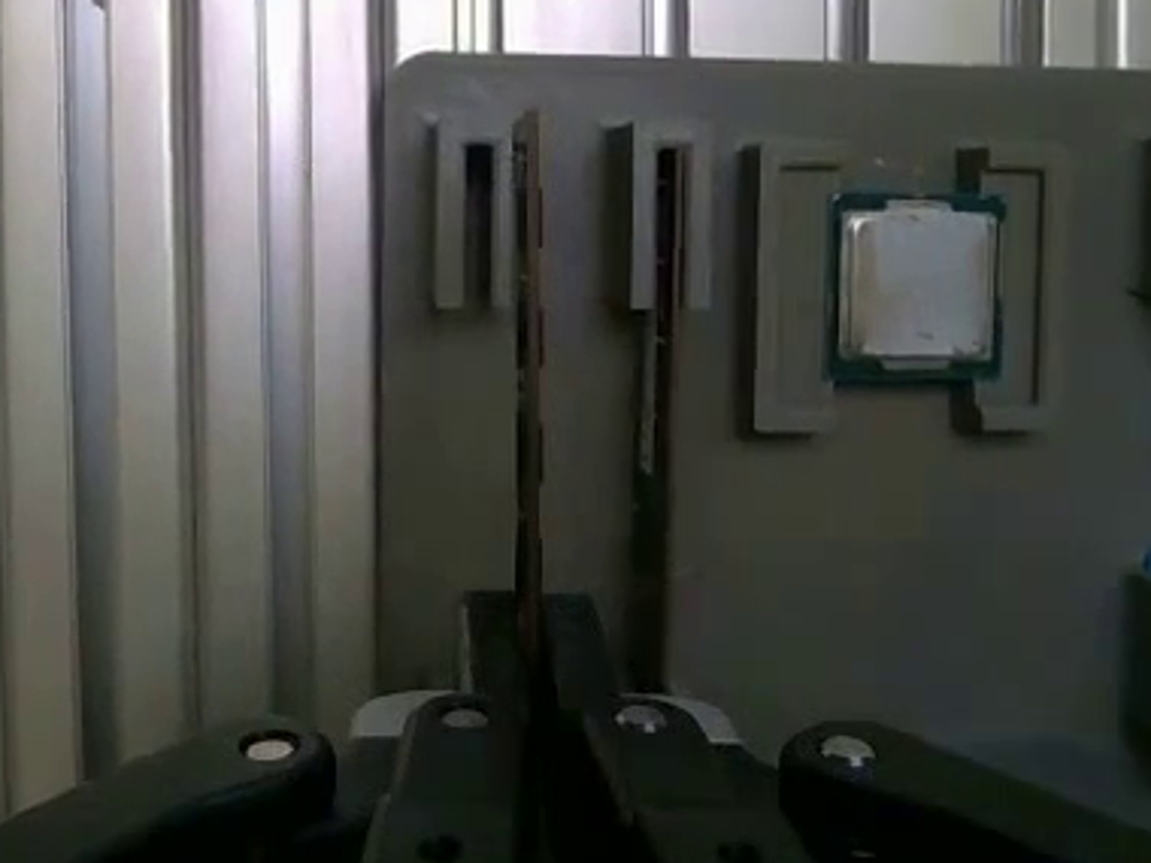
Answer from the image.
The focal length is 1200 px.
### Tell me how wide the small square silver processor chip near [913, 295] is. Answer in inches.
Maybe 1.3 inches.

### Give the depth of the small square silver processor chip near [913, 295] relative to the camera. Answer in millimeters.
It's about 235 millimeters away.

